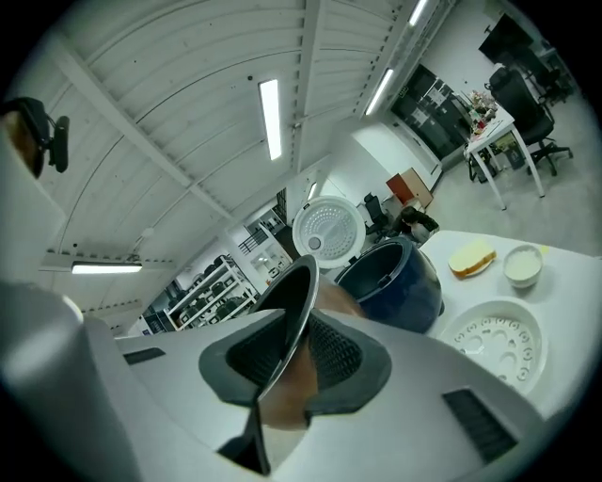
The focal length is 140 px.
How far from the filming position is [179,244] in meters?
2.616

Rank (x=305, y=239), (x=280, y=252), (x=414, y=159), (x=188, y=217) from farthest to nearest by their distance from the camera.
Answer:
1. (x=280, y=252)
2. (x=414, y=159)
3. (x=188, y=217)
4. (x=305, y=239)

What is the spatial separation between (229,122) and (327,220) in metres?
1.934

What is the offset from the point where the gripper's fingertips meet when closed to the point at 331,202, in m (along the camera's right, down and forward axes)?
(0.131, -0.187, 0.412)

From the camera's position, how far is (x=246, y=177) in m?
2.641

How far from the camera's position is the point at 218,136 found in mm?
1484

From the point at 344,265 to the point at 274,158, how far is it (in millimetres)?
2135

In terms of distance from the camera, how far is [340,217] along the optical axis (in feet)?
1.699

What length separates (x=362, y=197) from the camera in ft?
12.464

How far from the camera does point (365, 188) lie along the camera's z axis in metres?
3.514

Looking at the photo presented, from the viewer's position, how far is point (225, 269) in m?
2.690

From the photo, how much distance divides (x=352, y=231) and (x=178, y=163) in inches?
83.69

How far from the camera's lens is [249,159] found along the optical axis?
7.438 ft

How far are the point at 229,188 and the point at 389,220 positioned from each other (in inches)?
137.30

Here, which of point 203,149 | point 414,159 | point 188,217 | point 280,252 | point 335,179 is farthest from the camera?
point 280,252

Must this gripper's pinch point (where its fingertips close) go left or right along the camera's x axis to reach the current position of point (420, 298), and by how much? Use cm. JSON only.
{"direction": "right", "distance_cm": 25.7}

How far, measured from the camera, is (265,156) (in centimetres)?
248.9

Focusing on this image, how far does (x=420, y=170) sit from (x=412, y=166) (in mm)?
298

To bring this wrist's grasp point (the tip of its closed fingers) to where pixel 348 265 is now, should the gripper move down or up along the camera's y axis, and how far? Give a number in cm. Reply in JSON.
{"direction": "down", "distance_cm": 4.7}

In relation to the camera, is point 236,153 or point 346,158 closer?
point 236,153

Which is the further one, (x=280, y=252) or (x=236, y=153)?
(x=280, y=252)

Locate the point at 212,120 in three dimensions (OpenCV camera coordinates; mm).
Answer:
(-1016, -1382, 1232)

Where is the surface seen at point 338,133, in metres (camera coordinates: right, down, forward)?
(0.975, -2.585, 2.964)

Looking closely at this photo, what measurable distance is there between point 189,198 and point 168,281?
2494 mm

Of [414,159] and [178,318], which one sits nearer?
[178,318]

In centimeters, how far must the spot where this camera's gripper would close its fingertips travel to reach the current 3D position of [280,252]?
524.6

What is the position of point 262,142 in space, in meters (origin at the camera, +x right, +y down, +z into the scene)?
(-0.606, -1.631, 2.119)
